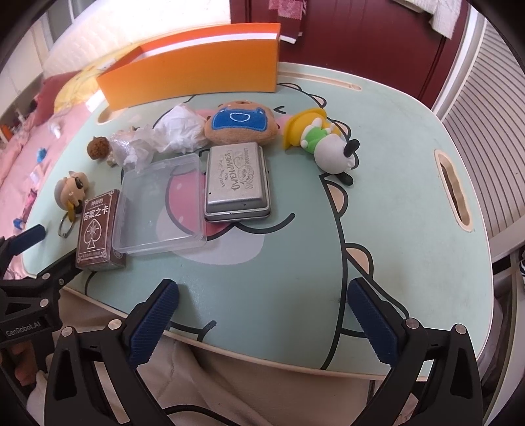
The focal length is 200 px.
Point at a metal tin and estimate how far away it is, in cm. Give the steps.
Location: (238, 190)
Edges: (206, 185), (267, 178)
Apparent span = sqrt((267 - 206)^2 + (185 - 178)^2) = 61 px
Real span ≈ 3.6 cm
Distance from the camera = focal length * real span / apparent span = 200 * 3.6 / 61 = 11.8 cm
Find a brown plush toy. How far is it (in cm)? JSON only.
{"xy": [239, 122], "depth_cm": 12.7}
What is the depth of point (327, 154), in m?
0.12
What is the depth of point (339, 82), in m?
0.22
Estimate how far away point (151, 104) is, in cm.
19.7
